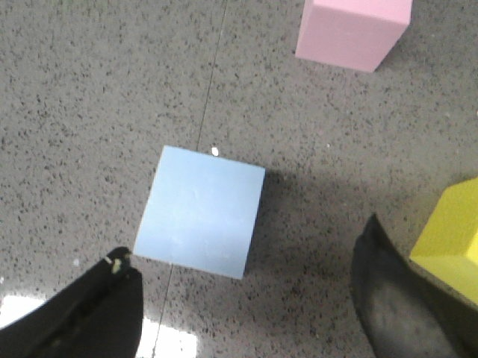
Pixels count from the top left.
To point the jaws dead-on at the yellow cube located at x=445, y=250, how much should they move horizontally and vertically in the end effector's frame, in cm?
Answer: It's 12 centimeters to the right and 5 centimeters down in the gripper's frame.
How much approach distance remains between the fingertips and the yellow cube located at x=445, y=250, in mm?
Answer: 88 millimeters more.
